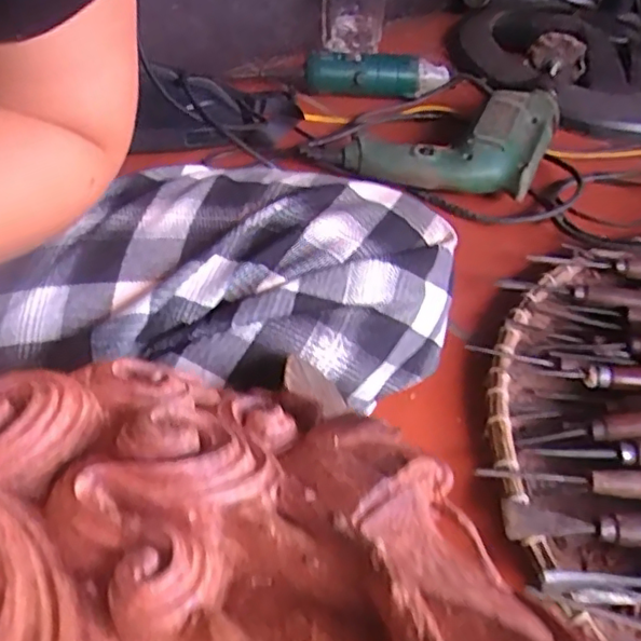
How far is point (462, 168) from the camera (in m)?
0.663
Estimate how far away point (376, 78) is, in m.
0.777
